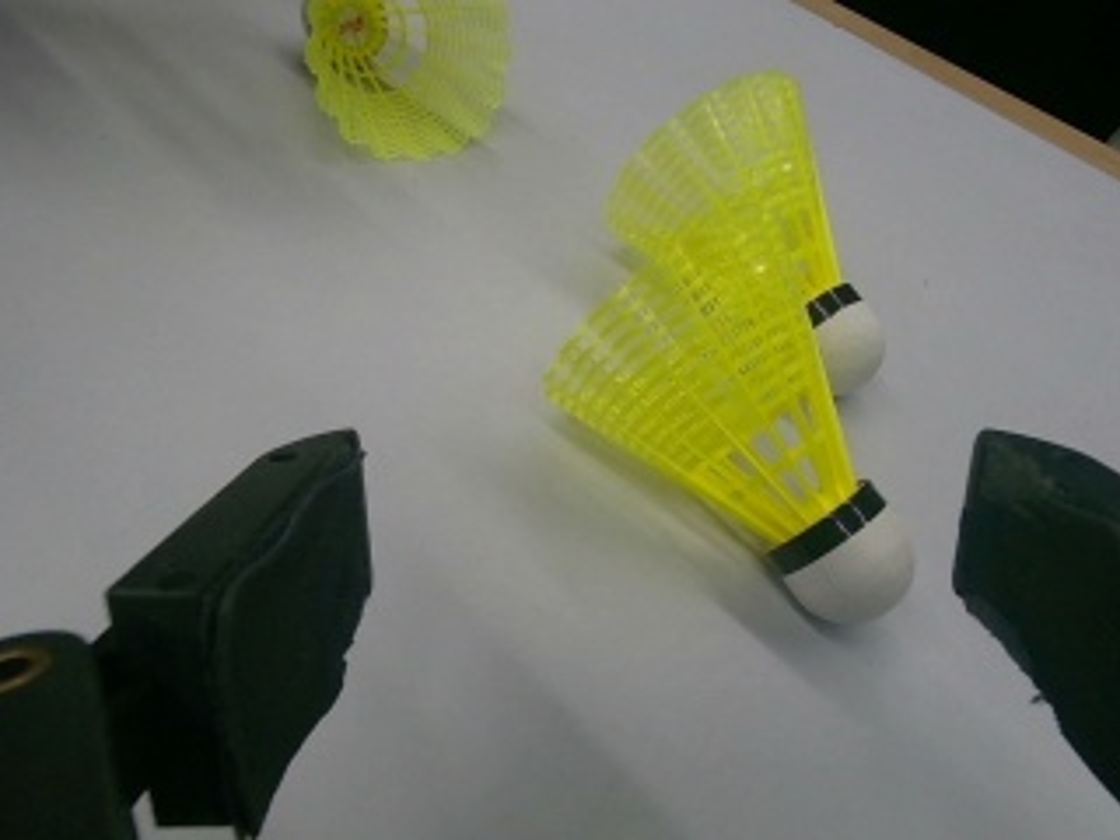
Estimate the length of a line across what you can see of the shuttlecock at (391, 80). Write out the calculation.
Physical span ≈ 5.9 cm
Edges: (316, 80), (505, 80)
Span in the image = 505 − 316 = 189 px
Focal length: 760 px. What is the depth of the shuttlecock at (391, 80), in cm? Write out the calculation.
Distance = focal length × physical span / span in the image = 760 × 5.9 / 189 = 23.7 cm
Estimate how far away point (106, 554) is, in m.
0.14
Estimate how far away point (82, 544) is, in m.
0.14
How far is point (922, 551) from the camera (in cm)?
18.3
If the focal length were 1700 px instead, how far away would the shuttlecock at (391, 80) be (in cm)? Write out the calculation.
Distance = focal length × physical span / span in the image = 1700 × 5.9 / 189 = 53.1 cm
